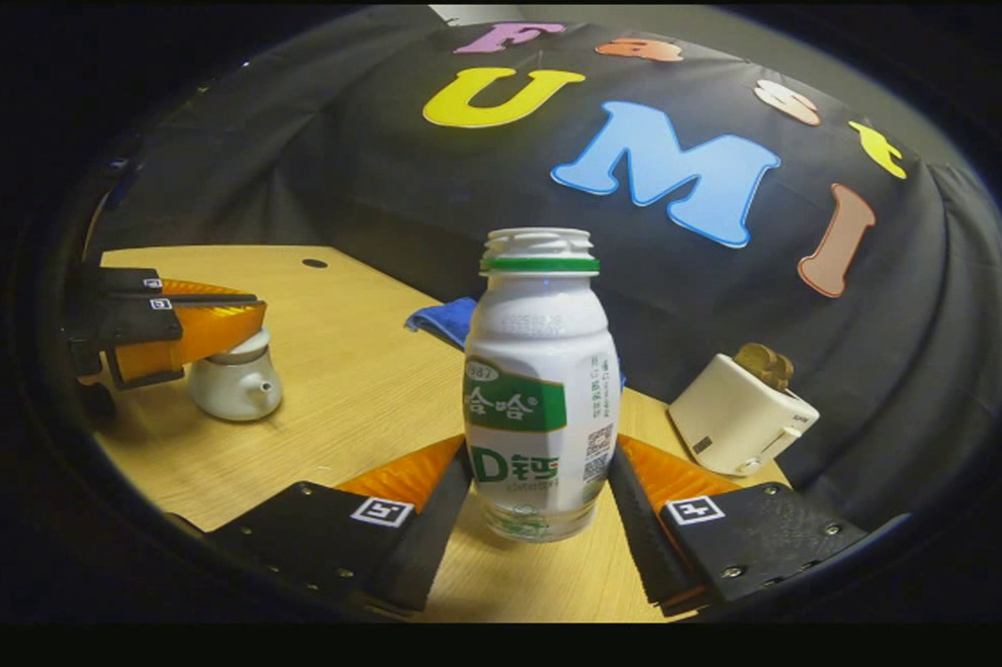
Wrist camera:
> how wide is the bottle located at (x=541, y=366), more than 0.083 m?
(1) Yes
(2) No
(2)
